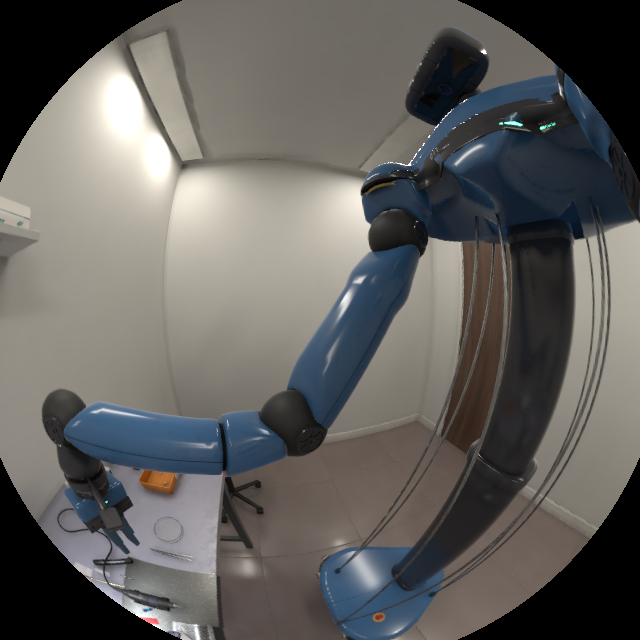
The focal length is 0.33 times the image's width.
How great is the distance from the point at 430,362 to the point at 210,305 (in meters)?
2.171

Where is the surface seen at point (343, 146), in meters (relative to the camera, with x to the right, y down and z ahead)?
(0.182, -1.345, 1.231)

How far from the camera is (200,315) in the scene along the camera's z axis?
1422 mm

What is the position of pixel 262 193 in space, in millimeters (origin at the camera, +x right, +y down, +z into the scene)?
(-463, -1019, 1436)

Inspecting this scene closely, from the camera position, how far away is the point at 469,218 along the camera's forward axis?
0.322m

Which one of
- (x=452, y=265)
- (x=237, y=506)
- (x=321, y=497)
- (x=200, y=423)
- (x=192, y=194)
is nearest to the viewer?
(x=200, y=423)

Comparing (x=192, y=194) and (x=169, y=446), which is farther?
(x=192, y=194)

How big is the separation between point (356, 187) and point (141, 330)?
80.50 inches

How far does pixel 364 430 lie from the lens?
1912mm

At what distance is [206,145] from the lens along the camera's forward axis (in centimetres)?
104.6

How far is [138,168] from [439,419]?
168.9 cm

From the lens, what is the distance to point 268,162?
140.5 cm

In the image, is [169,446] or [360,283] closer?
[169,446]

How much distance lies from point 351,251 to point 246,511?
7.056 feet

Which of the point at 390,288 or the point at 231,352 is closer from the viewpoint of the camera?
the point at 390,288

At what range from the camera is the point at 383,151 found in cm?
119.8

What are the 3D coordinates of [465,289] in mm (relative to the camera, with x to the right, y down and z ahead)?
(1304, -273, 1556)

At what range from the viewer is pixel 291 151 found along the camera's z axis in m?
1.301

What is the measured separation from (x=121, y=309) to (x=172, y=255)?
69.9cm

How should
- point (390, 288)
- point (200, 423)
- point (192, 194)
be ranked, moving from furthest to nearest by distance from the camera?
point (192, 194) > point (390, 288) > point (200, 423)

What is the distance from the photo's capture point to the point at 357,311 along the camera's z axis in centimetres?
27.4

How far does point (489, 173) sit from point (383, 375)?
1.943 m

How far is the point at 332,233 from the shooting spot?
162.5 cm
